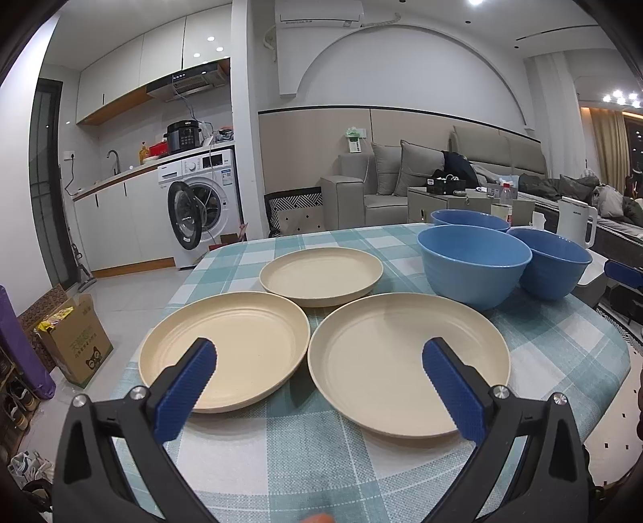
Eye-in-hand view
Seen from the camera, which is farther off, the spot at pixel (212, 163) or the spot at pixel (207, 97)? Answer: spot at pixel (207, 97)
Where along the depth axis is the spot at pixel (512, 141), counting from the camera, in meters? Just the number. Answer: 2.04
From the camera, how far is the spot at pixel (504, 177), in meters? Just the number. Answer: 1.88
